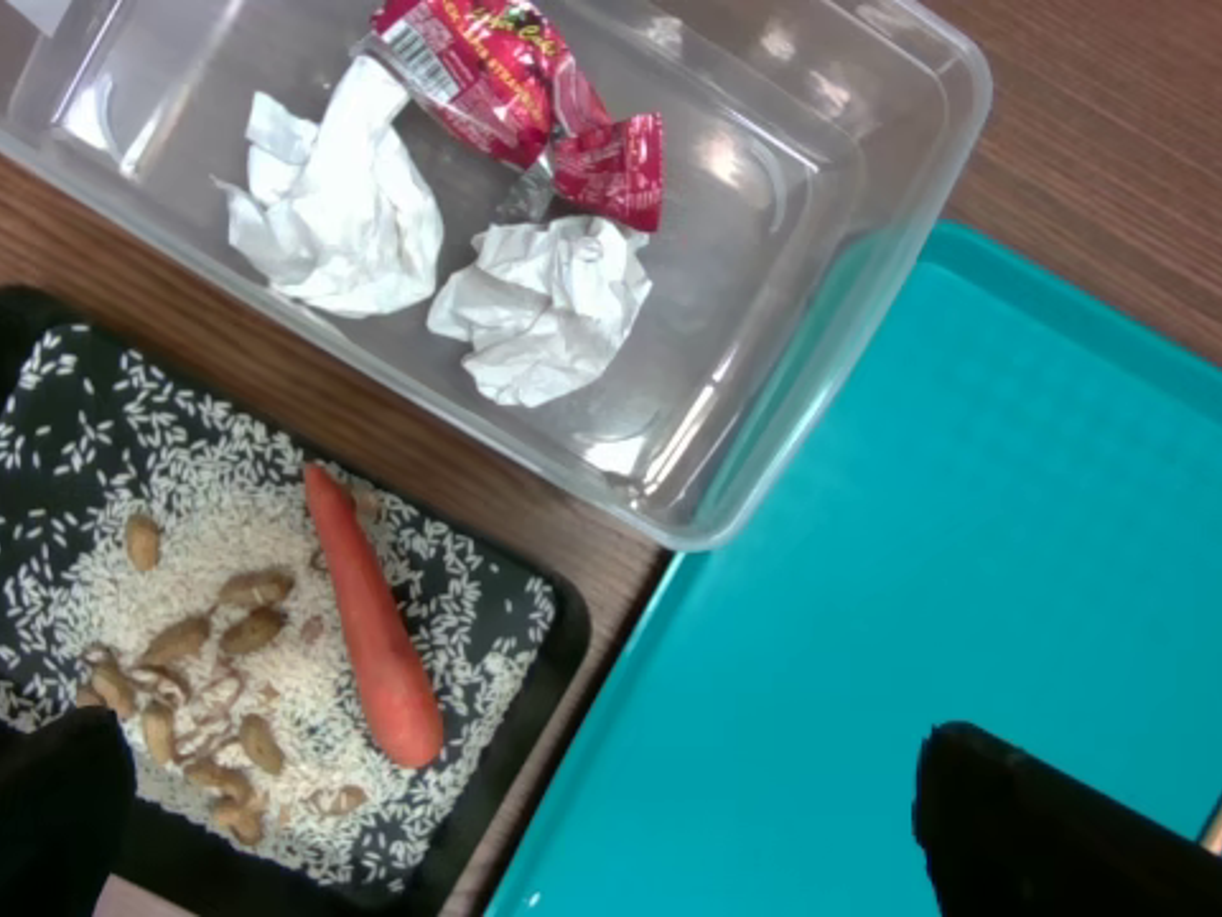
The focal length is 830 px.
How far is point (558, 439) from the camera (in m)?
0.353
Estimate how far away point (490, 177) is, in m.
0.345
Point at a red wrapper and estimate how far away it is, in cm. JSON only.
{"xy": [477, 52], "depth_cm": 31.7}
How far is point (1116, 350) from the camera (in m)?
0.361
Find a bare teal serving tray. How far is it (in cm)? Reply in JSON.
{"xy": [1029, 559], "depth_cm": 36.8}
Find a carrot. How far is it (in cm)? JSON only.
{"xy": [398, 691], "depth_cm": 32.8}
